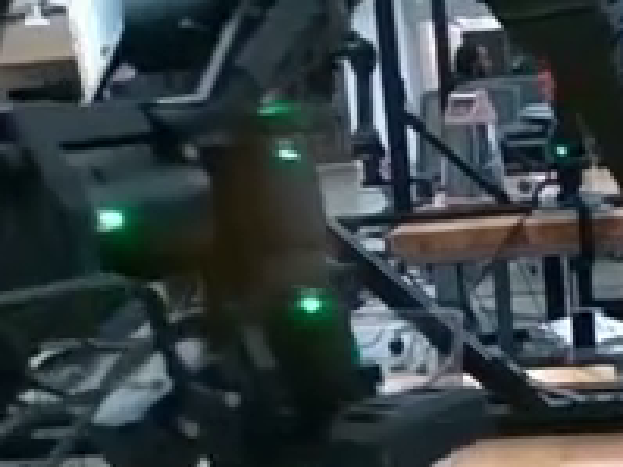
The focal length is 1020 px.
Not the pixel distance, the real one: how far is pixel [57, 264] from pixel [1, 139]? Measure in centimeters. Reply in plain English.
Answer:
Measured point to point, pixel [57, 264] and pixel [1, 139] are 4.8 cm apart.
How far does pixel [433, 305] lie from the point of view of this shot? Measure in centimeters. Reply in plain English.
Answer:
The distance between the lens and pixel [433, 305] is 77.7 cm.
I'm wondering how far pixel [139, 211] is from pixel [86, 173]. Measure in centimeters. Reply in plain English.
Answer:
The direct distance between pixel [86, 173] and pixel [139, 211] works out to 2.1 cm.
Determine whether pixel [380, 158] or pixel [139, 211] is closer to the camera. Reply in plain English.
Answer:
Of pixel [380, 158] and pixel [139, 211], the one in front from the camera's view is pixel [139, 211].
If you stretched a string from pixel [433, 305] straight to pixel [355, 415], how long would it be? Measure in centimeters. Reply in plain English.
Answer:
Between pixel [433, 305] and pixel [355, 415], the distance is 38.3 cm.
